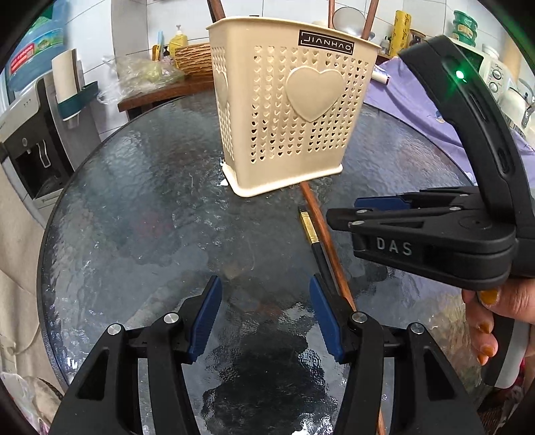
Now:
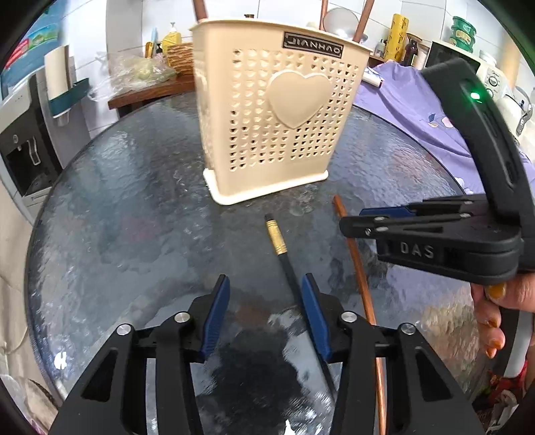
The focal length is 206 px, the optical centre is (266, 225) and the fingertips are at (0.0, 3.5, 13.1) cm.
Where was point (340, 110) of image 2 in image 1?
[353, 105]
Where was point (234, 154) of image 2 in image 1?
[255, 147]
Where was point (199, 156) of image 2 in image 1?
[216, 152]
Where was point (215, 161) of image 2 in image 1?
[235, 154]
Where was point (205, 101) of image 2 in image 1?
[225, 96]
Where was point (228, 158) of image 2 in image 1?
[249, 150]
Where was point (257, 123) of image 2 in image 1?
[276, 117]
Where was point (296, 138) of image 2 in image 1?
[313, 131]
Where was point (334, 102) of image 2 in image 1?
[347, 96]
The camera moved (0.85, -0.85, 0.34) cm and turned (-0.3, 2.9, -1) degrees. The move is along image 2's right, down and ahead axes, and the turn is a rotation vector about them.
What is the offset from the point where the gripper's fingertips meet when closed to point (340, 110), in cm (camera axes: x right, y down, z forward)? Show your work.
Match in image 1: (353, 105)
Lens distortion: too large to triangulate
Depth by eye ≈ 15.5 cm
Right of the camera ≈ 6.6 cm
Down from the camera ≈ -10.2 cm
Offset = (right, down, depth) - fingertips = (6.6, -10.2, 15.5) - (0.0, 3.5, 13.1) = (6.6, -13.7, 2.4) cm
Between the fingers? no
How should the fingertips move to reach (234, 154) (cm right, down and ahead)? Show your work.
Match in image 1: (255, 147)
Lens distortion: too large to triangulate
Depth by eye ≈ 15.2 cm
Right of the camera ≈ -2.5 cm
Down from the camera ≈ -5.5 cm
Offset = (right, down, depth) - fingertips = (-2.5, -5.5, 15.2) - (0.0, 3.5, 13.1) = (-2.5, -9.0, 2.1) cm
Between the fingers? no
